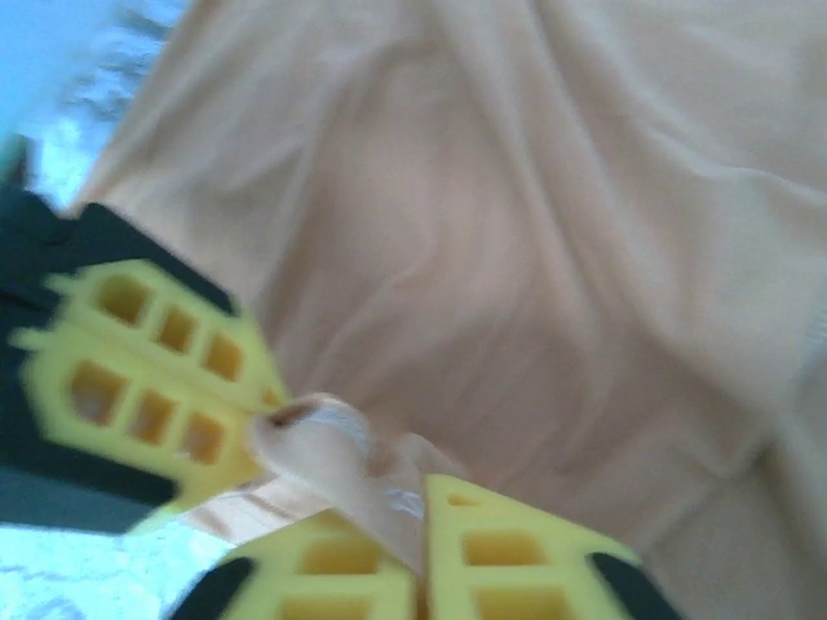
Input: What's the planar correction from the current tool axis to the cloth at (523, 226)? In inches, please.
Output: right: 1.5, up: 0.8
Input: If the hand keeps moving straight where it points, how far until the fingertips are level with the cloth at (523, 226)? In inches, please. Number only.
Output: 4.3
